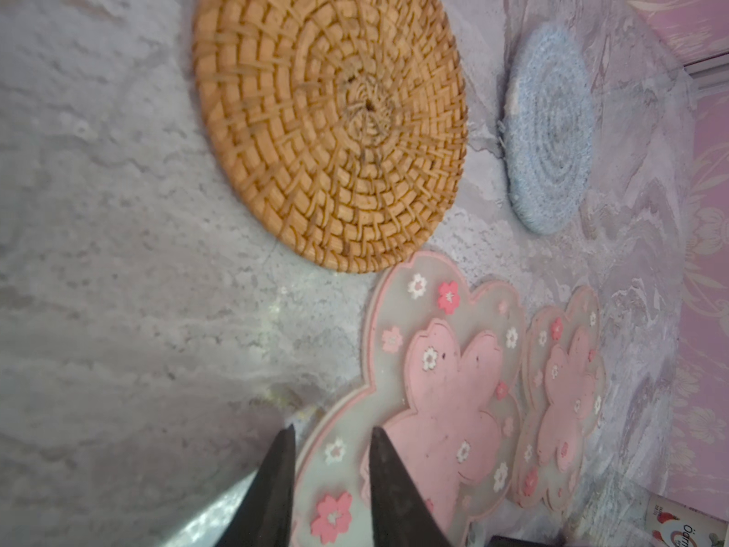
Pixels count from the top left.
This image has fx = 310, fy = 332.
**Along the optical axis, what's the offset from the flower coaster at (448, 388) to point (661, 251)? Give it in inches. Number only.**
9.6

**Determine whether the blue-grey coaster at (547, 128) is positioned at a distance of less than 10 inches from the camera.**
Yes

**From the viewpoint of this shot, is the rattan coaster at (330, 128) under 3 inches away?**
No

